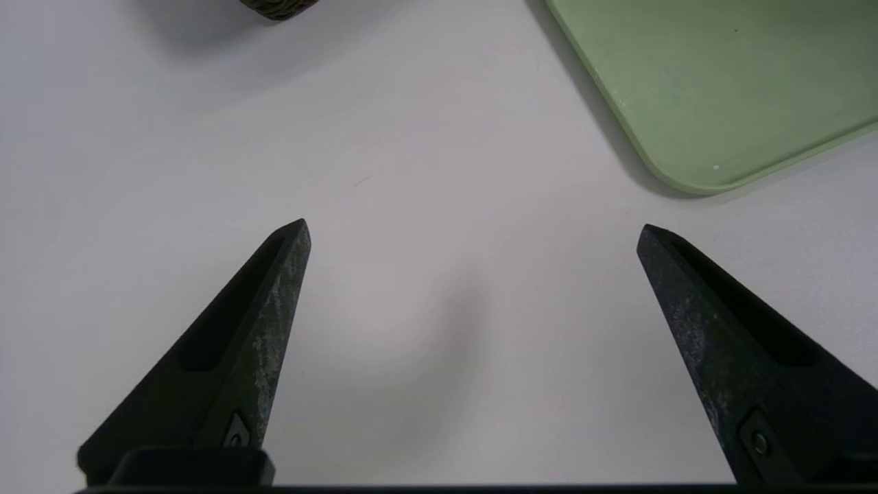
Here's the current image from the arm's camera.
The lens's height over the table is 0.233 m.
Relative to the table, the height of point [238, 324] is 0.157 m.
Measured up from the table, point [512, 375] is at 0.000 m.
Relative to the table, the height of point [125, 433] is 0.173 m.
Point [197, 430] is 0.171 m above the table.
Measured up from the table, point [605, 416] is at 0.000 m.
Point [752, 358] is 0.147 m above the table.
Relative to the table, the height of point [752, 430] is 0.142 m.
